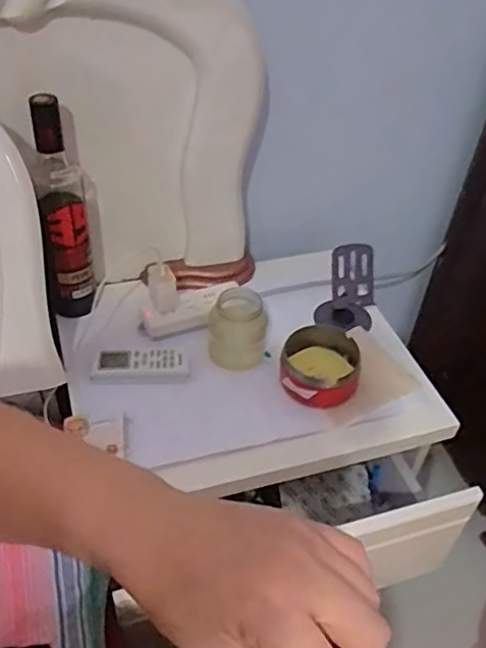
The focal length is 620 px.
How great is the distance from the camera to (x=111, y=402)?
2.475 ft

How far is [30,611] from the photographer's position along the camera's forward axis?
59.5 centimetres

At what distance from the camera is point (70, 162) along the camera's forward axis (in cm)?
73.3

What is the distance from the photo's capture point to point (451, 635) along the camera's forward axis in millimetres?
1054

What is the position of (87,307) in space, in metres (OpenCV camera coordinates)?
(-0.212, -0.023, 0.846)

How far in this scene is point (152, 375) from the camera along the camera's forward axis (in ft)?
2.546

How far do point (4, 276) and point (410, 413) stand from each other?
504mm

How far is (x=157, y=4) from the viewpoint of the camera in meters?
0.679

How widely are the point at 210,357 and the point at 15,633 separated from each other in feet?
1.237

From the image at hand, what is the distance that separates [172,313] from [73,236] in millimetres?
162

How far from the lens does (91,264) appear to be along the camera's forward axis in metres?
0.808

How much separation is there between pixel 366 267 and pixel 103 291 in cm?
37.6

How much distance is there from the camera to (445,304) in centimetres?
118.4

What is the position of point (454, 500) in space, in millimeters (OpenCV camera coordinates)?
(246, 205, 726)

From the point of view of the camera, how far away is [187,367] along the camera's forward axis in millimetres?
784

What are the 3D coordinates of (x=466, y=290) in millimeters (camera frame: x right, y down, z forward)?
(407, -60, 1142)

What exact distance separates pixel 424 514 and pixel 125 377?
388 millimetres

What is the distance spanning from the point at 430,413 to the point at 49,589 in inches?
18.89
